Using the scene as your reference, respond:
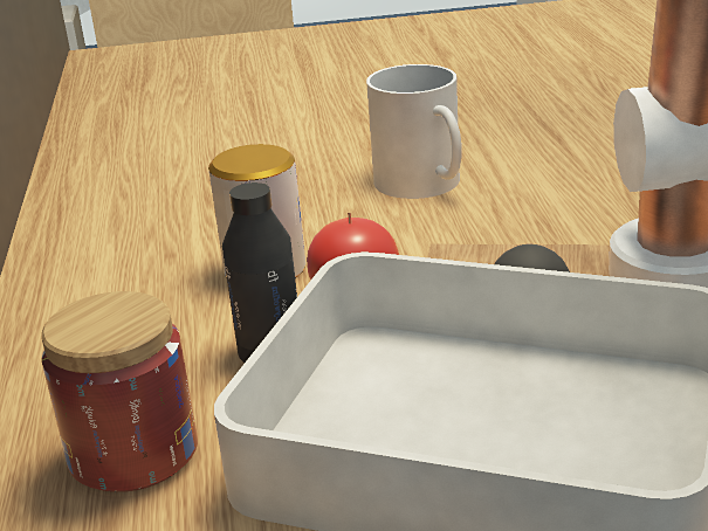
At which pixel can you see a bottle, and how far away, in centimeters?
(256, 267), 82.1 centimeters

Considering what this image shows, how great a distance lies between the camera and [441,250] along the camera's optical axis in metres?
1.012

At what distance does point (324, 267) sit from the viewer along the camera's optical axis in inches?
33.63

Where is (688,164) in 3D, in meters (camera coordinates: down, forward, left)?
(-0.078, 0.847, -0.259)

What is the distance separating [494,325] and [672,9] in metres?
0.269

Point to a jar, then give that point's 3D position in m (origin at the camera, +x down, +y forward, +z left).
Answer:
(119, 391), at (0.079, 0.697, 0.146)

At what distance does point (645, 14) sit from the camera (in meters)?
1.648

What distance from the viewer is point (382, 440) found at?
0.760m

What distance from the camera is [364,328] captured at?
0.895 meters

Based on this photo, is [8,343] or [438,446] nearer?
[438,446]

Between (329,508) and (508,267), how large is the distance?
0.828 feet

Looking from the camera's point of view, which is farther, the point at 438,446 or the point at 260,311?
the point at 260,311

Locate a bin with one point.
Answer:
(492, 402)

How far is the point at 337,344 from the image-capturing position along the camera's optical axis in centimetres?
87.6

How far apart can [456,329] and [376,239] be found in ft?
0.332

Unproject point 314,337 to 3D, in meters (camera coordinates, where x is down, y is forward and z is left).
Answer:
(0.054, 0.837, 0.030)

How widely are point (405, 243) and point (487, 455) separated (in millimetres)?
334

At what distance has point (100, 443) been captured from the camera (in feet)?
2.343

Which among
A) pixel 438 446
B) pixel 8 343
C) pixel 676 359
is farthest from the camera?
pixel 8 343

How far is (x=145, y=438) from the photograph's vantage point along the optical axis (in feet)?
2.357
